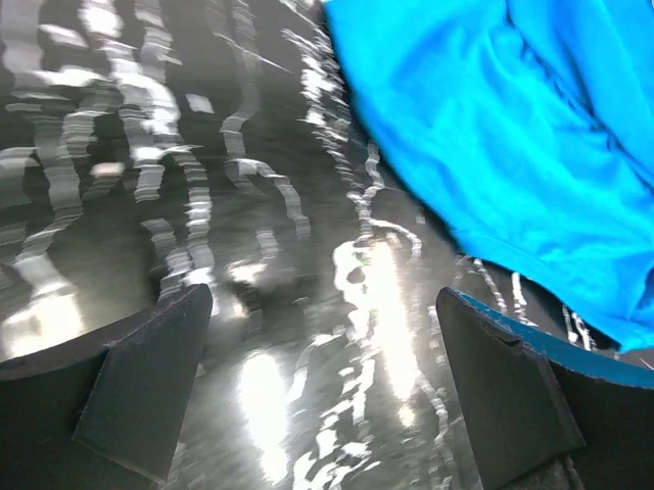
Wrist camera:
### What's the distance from my viewpoint to point (123, 337) (inches)? Leave out the unit.
3.6

### Which sits closer to the camera, point (129, 284) or point (295, 74), in this frame?
point (129, 284)

### Camera distance of point (287, 237) (inches)? Leave out the unit.
9.0

### Note to self: check how much farther point (468, 258) is from the camera than point (221, 137). Answer in inches. Leave out the unit.
2.3

### Range to point (399, 79) (inches)? Leave out the unit.
9.4

